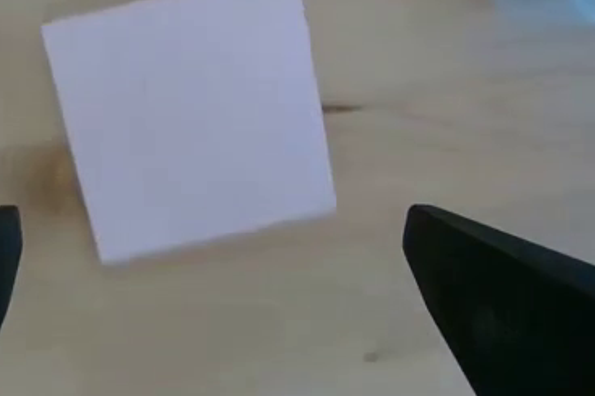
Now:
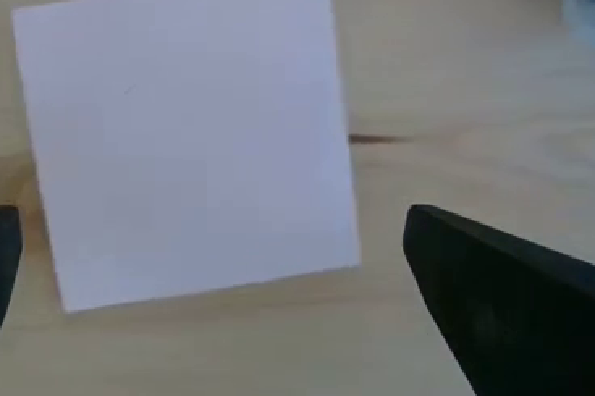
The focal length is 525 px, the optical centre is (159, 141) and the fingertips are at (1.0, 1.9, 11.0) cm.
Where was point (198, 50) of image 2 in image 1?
[195, 48]
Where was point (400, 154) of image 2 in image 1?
[363, 119]
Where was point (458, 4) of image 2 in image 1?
out of view
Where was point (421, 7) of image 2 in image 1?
out of view
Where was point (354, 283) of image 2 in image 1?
[332, 225]
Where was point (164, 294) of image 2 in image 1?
[180, 243]
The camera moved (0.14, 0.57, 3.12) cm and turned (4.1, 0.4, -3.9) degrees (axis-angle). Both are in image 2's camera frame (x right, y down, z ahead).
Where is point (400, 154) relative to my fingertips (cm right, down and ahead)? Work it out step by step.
In image 1: (363, 119)
Lens distortion: small
Without the rotation = (363, 119) rotated by (-4.1, -0.4, 3.9) degrees = (359, 170)
Disparity in x = 359 − 400 = -41 px
Pixels from centre = 359 − 159 = 200 px
Depth = (focal length × move right − pixels from centre × move ahead) / disparity = (525 × 0.14 − 200 × 3.12) / (-41) = (73.5 − 624) / (-41) = -550.5 / (-41) = 13.4 cm
Right of the camera = (x − centre x) × depth / focal length = (400 − 159) × 13.4 / 525 = 6.2 cm
Down from the camera = (y − centre y) × depth / focal length = (154 − 141) × 13.4 / 525 = 0.3 cm
Offset = (right, down, depth) − fingertips = (6.2, 0.3, 13.4) − (1.0, 1.9, 11.0) = (5.2, -1.6, 2.4) cm
If I closed now, would that point be between the fingertips? no
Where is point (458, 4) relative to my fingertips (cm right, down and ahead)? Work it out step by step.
In image 1: out of view, so can't triangulate
Depth ≈ 13.4 cm
Right of the camera = (x − centre x) × depth / focal length = (458 − 159) × 13.4 / 525 = 7.6 cm
Down from the camera = (y − centre y) × depth / focal length = (4 − 141) × 13.4 / 525 = -3.5 cm
Offset = (right, down, depth) − fingertips = (7.6, -3.5, 13.4) − (1.0, 1.9, 11.0) = (6.6, -5.4, 2.4) cm
If I closed now, would that point be between the fingertips? no
